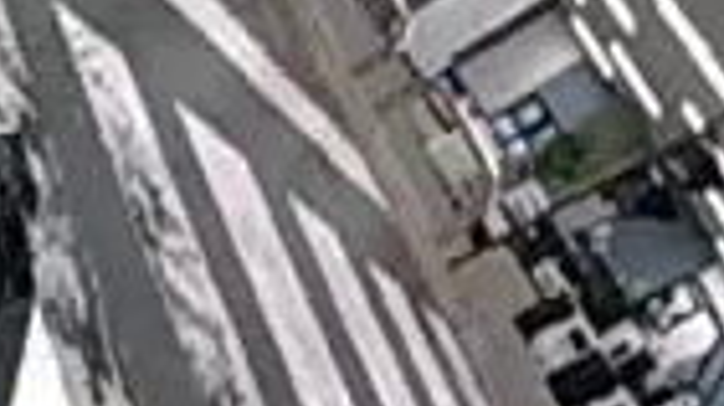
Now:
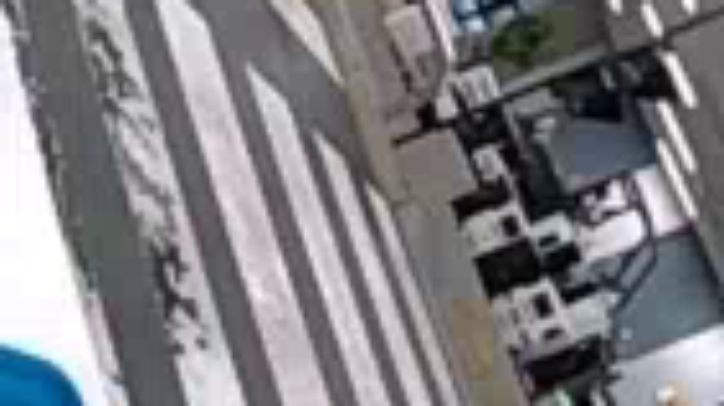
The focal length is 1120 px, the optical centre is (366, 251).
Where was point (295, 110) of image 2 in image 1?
[344, 239]
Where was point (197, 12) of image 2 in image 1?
[235, 150]
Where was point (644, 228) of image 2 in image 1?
[716, 330]
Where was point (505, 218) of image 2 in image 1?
[572, 331]
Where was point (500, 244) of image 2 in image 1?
[570, 359]
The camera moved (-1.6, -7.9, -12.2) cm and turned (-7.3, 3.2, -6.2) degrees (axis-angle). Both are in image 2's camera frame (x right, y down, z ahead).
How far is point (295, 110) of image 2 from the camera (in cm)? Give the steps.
Match in image 1: (344, 239)
Lens distortion: small
Without the rotation = (344, 239) rotated by (7.3, -3.2, 6.2) degrees = (290, 90)
Disparity in y = 90 - 110 = -20 px
Pixels from centre = 90 - 251 = -161 px
Depth = (focal length * move down - pixels from centre * move ahead) / disparity = (1120 * (-7.9) - (-161) * (-12.2)) / (-20) = (-8848 - 1964.2) / (-20) = -10812.2 / (-20) = 540.6 cm
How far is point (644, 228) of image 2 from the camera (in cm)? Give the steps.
Match in image 1: (716, 330)
Lens distortion: small
Without the rotation = (716, 330) rotated by (7.3, -3.2, 6.2) degrees = (645, 221)
Disparity in y = 221 - 228 = -7 px, too small to triangulate
Estimated depth: about 913.2 cm
